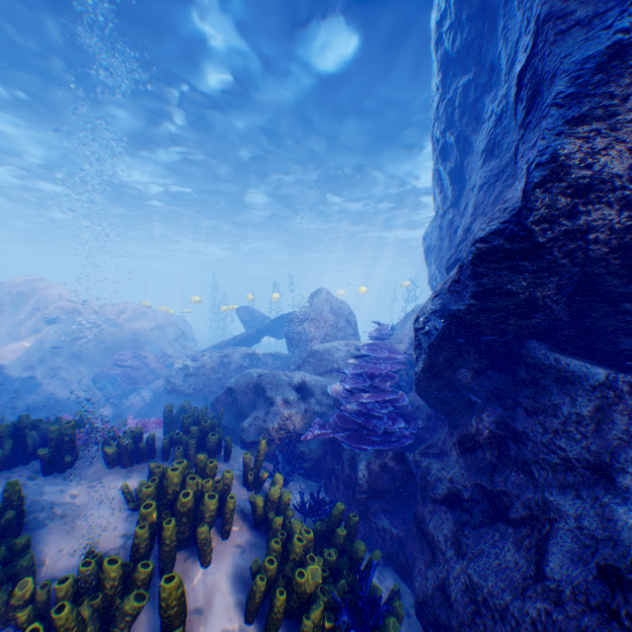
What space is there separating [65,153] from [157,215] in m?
11.5

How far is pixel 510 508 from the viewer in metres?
3.25

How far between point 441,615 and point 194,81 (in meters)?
15.9

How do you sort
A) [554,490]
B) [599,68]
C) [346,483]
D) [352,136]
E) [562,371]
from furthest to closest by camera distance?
[352,136]
[346,483]
[562,371]
[554,490]
[599,68]

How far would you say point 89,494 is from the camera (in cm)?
430

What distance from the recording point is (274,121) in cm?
1430

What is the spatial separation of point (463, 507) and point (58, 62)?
17378 mm

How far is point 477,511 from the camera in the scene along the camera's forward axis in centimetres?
351

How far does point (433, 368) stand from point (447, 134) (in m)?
6.14

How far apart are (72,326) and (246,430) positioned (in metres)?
12.5

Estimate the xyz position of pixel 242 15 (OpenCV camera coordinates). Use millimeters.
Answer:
(-2143, -8757, 9203)

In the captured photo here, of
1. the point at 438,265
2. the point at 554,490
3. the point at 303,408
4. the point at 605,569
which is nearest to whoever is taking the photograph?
the point at 605,569

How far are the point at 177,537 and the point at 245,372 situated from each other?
4.43m

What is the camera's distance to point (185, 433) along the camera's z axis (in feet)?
17.8

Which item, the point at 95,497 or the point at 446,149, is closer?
the point at 95,497

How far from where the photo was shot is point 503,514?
3.28 m

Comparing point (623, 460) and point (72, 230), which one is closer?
point (623, 460)

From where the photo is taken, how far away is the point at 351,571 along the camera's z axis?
351 centimetres

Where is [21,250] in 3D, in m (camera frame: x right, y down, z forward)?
(-47.95, -10.68, 51.41)

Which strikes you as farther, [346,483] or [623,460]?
[346,483]

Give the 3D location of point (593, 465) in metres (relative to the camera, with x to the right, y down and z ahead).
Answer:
(2.51, 1.35, 2.85)

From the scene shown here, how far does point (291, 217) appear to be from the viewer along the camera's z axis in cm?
2859

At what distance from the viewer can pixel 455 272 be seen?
3.71 meters
